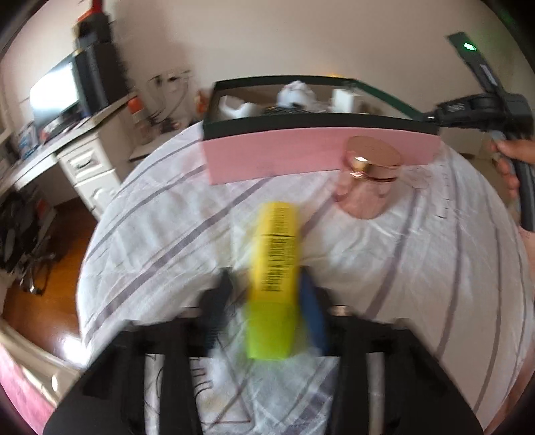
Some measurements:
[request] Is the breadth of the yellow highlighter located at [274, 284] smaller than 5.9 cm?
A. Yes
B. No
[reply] A.
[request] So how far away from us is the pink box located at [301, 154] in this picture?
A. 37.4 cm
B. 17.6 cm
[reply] B.
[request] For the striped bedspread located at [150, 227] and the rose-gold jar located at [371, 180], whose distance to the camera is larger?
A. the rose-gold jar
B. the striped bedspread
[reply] B.
